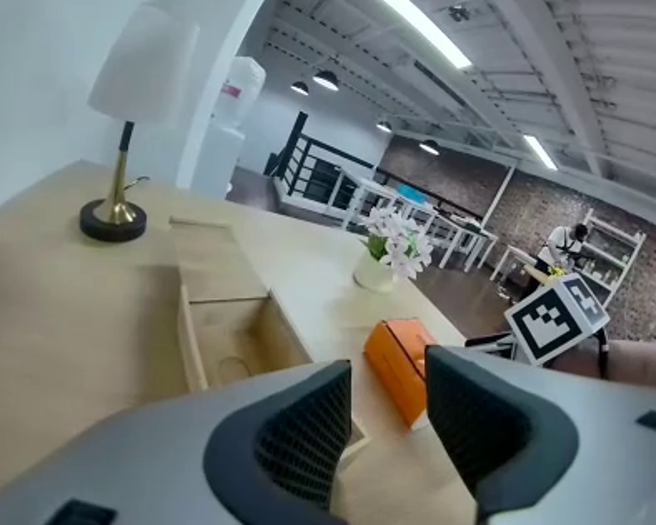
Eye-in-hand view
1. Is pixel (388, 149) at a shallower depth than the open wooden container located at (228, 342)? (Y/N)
N.
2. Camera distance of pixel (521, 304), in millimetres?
Approx. 199 mm.
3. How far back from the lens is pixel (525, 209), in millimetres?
Approx. 3597 mm.
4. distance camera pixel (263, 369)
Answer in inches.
Approx. 12.9 in.
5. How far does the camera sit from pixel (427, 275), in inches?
Approx. 121.9 in.
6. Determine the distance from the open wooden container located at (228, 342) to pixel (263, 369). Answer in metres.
Approx. 0.058 m.
